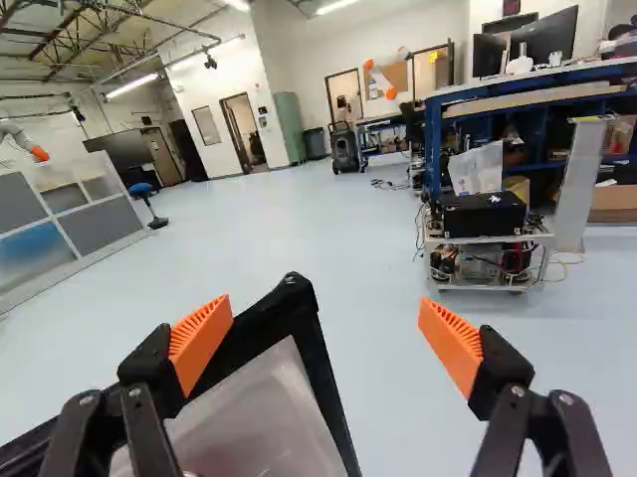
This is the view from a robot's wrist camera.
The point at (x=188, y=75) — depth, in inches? 262.3 inches.
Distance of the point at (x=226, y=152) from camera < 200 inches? No.
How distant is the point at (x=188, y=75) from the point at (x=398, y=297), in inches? 339.7 inches.
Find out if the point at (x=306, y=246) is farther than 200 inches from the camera No.
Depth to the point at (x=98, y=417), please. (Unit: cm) 9.4 centimeters.
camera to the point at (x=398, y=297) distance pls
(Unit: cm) 134.1 centimeters.
